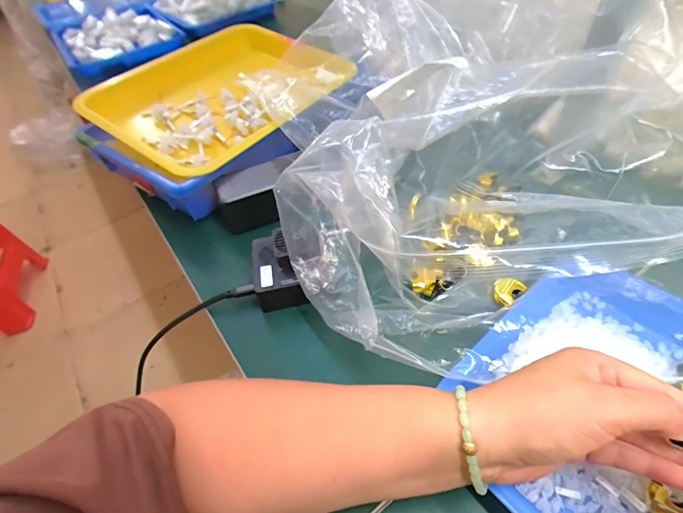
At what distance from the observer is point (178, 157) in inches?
18.72

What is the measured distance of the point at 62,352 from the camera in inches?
52.61

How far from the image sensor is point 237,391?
0.843 ft

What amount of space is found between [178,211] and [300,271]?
232mm

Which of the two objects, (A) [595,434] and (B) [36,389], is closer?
(A) [595,434]

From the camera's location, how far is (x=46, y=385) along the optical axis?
4.601 feet

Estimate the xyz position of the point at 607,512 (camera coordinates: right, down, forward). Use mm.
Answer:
(168, 161, 244)

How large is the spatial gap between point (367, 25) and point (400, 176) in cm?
20.8

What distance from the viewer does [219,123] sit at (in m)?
0.51

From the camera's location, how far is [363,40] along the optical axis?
0.50 meters

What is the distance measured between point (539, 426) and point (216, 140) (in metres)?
0.46

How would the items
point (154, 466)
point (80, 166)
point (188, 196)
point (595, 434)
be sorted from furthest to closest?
point (80, 166), point (188, 196), point (154, 466), point (595, 434)

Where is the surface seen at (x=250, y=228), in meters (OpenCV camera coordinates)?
(-0.107, -0.032, 0.451)

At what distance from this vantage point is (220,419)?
24.2cm

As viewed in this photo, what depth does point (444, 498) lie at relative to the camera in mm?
261

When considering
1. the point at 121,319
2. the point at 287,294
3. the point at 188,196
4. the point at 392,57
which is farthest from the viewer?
the point at 121,319

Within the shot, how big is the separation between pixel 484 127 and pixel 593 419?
385 millimetres

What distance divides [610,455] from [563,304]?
0.14 m

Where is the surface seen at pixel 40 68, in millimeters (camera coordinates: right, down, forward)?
(-1333, -833, 1711)

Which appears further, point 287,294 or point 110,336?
point 110,336

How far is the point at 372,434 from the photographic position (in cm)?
22.1

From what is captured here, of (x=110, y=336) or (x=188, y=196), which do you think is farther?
(x=110, y=336)

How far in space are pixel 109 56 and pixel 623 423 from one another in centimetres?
103.4
